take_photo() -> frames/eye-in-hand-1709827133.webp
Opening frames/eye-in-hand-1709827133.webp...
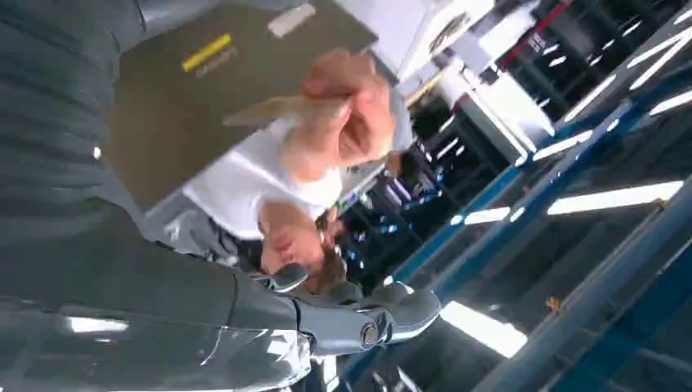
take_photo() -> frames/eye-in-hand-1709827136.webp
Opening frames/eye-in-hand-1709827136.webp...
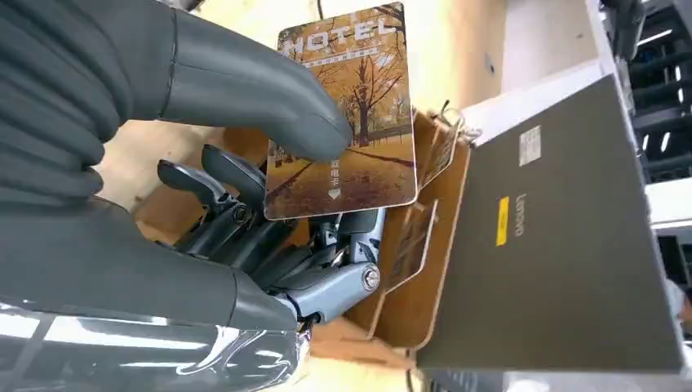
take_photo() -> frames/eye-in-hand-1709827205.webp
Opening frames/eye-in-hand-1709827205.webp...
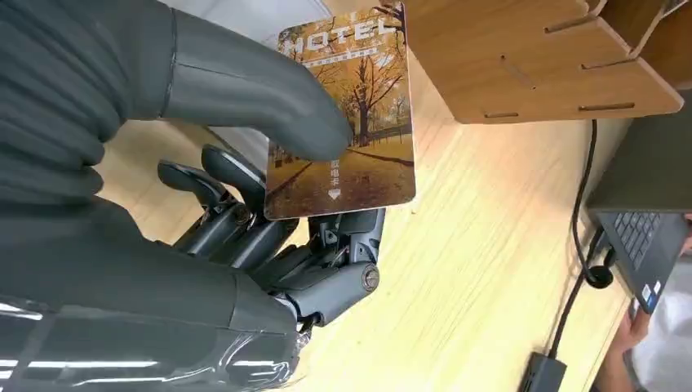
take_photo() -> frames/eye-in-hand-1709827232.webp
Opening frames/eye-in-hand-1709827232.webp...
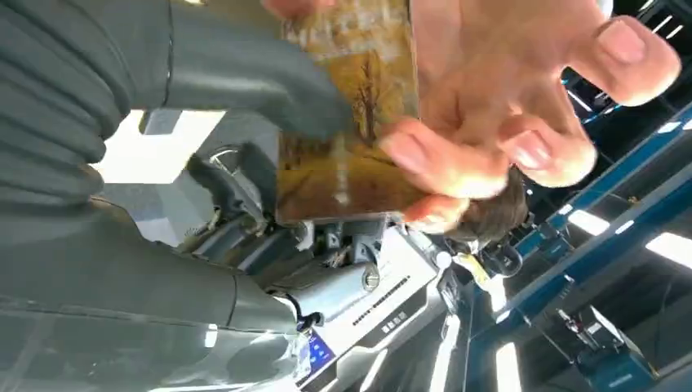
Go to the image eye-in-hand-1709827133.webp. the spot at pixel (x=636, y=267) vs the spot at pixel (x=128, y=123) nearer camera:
spot at pixel (x=128, y=123)
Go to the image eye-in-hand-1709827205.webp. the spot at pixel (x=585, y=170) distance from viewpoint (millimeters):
385
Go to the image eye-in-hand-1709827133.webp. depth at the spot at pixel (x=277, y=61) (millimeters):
450
